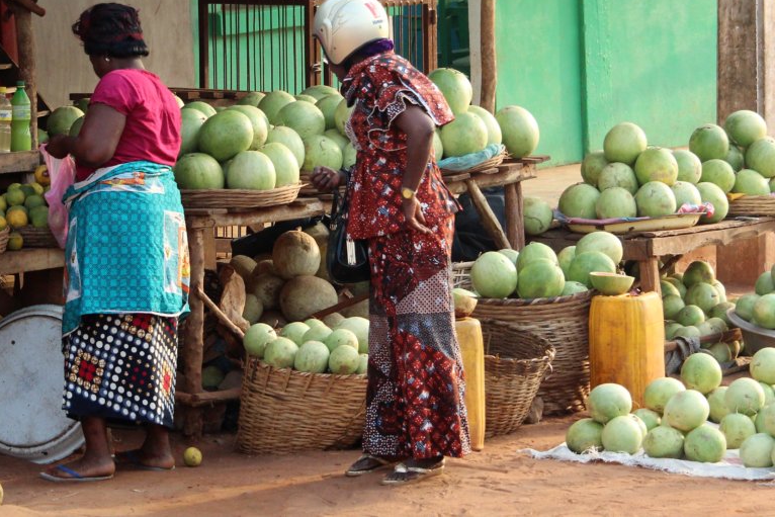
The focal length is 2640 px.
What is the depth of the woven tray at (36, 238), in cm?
1133.8
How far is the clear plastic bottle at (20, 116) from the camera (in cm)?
1180.7
